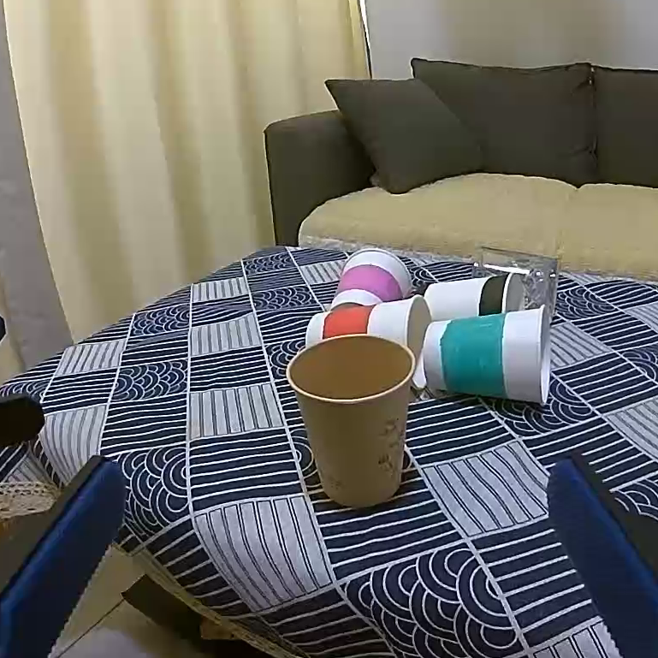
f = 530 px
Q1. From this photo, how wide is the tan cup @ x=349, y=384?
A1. 5.5 cm

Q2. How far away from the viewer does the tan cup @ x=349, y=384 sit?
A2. 31.8 cm

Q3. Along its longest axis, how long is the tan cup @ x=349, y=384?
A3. 10.1 cm

